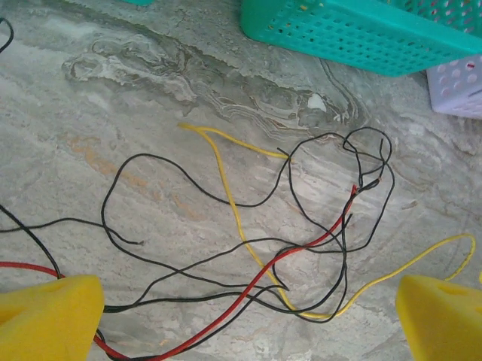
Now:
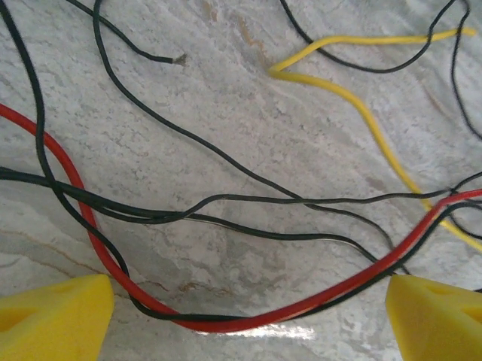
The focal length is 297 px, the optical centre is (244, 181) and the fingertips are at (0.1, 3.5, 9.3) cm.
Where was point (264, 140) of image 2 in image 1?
[195, 255]
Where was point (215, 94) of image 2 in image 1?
[165, 238]
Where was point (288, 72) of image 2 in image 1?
[203, 216]
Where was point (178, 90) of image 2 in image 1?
[146, 240]
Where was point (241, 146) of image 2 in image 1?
[182, 261]
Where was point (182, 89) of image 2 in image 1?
[148, 239]
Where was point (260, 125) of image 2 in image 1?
[192, 248]
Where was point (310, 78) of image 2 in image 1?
[216, 215]
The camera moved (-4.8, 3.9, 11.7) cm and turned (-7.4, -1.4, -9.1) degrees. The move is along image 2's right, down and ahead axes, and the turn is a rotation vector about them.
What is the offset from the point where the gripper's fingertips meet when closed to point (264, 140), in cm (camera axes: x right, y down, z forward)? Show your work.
Match in image 1: (195, 255)
Lens distortion: small
With the camera's turn undone = (195, 255) rotated by (7.4, 1.4, 9.1) degrees = (196, 207)
Parallax in x = 196 - 264 = -68 px
Pixels from centre = 196 - 244 = -48 px
Depth = (focal length * move right - pixels from centre * move ahead) / parallax = (297 * (-4.8) - (-48) * 11.7) / (-68) = (-1425.6 - (-561.6)) / (-68) = -864 / (-68) = 12.7 cm
Right of the camera = (x - centre x) * depth / focal length = (264 - 244) * 12.7 / 297 = 0.9 cm
Down from the camera = (y - centre y) * depth / focal length = (140 - 181) * 12.7 / 297 = -1.8 cm
Offset = (right, down, depth) - fingertips = (0.9, -1.8, 12.7) - (0.1, 3.5, 9.3) = (0.8, -5.3, 3.4) cm
If I closed now, would that point be between the fingertips? no
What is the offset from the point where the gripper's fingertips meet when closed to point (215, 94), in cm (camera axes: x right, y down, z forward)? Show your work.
Match in image 1: (165, 238)
Lens distortion: small
With the camera's turn undone = (165, 238) rotated by (7.4, 1.4, 9.1) degrees = (169, 187)
Parallax in y = 187 - 94 = 93 px
Pixels from centre = 187 - 181 = 6 px
Depth = (focal length * move down - pixels from centre * move ahead) / parallax = (297 * 3.9 - 6 * 11.7) / 93 = (1158.3 - 70.2) / 93 = 1088.1 / 93 = 11.7 cm
Right of the camera = (x - centre x) * depth / focal length = (215 - 244) * 11.7 / 297 = -1.1 cm
Down from the camera = (y - centre y) * depth / focal length = (94 - 181) * 11.7 / 297 = -3.4 cm
Offset = (right, down, depth) - fingertips = (-1.1, -3.4, 11.7) - (0.1, 3.5, 9.3) = (-1.2, -6.9, 2.4) cm
If I closed now, would that point be between the fingertips? no
